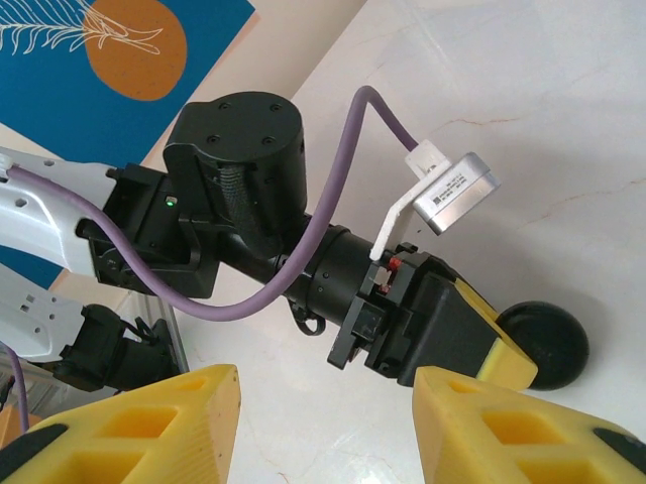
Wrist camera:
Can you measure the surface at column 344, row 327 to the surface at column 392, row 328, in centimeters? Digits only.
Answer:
2.4
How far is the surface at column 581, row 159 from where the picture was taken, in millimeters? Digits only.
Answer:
280
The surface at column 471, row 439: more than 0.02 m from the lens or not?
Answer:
yes
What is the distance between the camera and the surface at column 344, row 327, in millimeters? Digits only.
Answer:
204
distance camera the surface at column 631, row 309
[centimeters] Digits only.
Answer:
21.7
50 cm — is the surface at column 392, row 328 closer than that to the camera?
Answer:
yes
